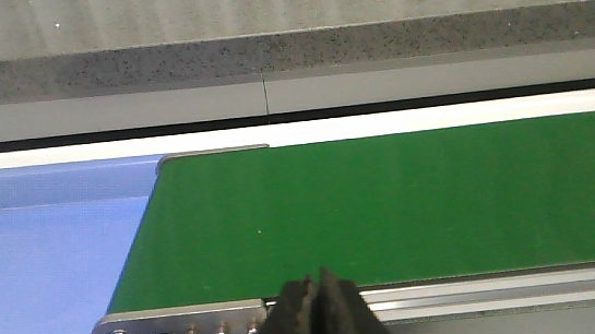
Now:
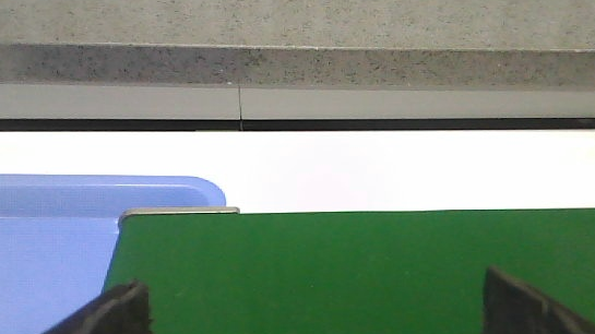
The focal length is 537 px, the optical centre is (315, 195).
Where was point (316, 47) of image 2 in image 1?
[331, 26]
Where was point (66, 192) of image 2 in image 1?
[107, 172]
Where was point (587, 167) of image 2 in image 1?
out of view
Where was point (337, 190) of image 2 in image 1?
hidden
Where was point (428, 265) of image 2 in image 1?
[461, 163]
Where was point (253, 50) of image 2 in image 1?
[273, 36]
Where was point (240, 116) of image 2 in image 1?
[267, 111]
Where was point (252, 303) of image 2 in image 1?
[288, 205]
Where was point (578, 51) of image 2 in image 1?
[584, 0]
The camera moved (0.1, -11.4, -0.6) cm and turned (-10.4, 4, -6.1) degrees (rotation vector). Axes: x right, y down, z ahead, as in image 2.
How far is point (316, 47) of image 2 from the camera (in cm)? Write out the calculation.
In image 1: (331, 26)
Lens distortion: small
Corrected for the turn = (331, 26) rotated by (10.4, -4, 6.1) degrees = (318, -88)
Parallax in y = -88 - 47 = -135 px
Pixels from centre = -88 - 195 = -283 px
Depth = (focal length * move down - pixels from centre * move ahead) / parallax = (537 * (-11.4) - (-283) * (-0.6)) / (-135) = (-6121.8 - 169.8) / (-135) = -6291.6 / (-135) = 46.6 cm
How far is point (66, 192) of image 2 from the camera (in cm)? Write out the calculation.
In image 1: (107, 172)
Lens distortion: small
Corrected for the turn = (107, 172) rotated by (10.4, -4, 6.1) degrees = (65, 45)
Parallax in y = 45 - 192 = -147 px
Pixels from centre = 45 - 195 = -150 px
Depth = (focal length * move down - pixels from centre * move ahead) / parallax = (537 * (-11.4) - (-150) * (-0.6)) / (-147) = (-6121.8 - 90) / (-147) = -6211.8 / (-147) = 42.3 cm
